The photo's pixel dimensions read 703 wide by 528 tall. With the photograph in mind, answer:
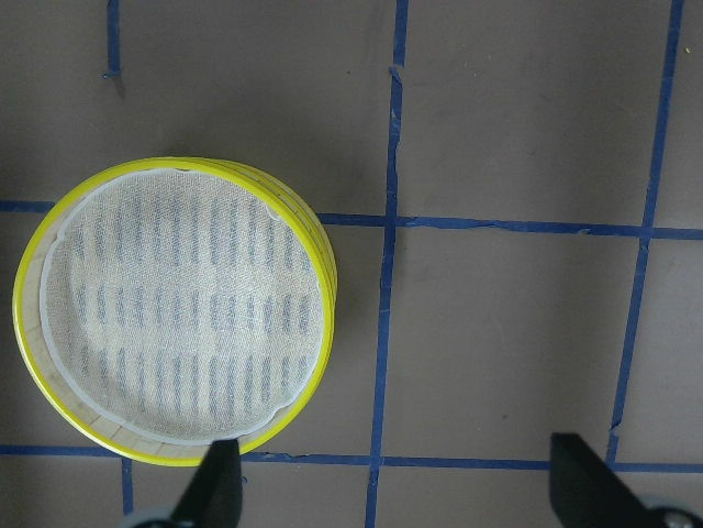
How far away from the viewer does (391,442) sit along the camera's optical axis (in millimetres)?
501

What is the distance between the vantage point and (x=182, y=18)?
1.397 ft

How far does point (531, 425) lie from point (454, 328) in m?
0.127

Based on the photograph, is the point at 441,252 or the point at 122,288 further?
the point at 441,252

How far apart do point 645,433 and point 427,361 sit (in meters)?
0.232

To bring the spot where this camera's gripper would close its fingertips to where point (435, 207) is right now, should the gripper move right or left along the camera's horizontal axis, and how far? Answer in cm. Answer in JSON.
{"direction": "right", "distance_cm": 6.2}

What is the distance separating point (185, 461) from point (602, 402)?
15.19 inches

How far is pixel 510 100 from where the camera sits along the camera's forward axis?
443 millimetres

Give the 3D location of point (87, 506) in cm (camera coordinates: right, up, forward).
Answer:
(-26.7, -24.3, 50.9)

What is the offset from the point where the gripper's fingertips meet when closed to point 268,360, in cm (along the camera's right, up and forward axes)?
(-7.7, -1.6, 23.4)

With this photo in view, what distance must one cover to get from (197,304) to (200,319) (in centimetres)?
1.2

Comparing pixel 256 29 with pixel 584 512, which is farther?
pixel 256 29

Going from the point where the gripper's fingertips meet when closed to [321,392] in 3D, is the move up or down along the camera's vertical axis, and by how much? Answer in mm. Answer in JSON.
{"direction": "down", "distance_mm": 65}

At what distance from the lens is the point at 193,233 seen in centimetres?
37.4

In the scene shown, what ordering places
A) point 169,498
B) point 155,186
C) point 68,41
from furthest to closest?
point 169,498
point 68,41
point 155,186

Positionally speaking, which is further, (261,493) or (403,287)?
(261,493)

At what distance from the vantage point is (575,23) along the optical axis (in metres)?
0.432

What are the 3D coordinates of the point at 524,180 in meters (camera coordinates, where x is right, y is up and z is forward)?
(0.152, 0.074, 0.456)

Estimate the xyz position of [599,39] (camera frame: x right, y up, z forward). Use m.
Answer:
(0.209, 0.192, 0.434)

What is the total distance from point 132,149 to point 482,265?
32.8cm

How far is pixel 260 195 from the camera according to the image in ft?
1.091

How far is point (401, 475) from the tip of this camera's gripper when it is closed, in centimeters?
38.1

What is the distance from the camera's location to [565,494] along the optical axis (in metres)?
0.135

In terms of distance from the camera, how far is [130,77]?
17.08 inches

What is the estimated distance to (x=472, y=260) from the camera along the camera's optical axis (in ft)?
1.536

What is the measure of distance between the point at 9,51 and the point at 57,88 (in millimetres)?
49

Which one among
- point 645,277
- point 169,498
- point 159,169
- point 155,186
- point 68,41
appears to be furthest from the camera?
point 169,498
